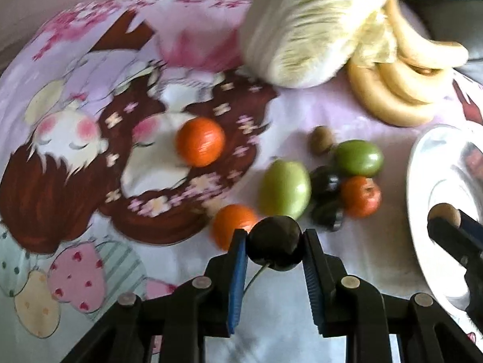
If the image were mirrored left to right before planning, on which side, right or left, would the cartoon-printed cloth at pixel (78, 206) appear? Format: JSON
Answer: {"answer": "right"}
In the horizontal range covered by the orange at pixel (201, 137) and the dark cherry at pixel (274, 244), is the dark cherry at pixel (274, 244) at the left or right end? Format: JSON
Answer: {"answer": "right"}
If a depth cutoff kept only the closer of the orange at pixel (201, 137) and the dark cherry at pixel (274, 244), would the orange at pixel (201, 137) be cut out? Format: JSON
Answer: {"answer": "yes"}
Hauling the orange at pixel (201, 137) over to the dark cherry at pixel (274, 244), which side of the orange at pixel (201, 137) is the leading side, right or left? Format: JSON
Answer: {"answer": "right"}
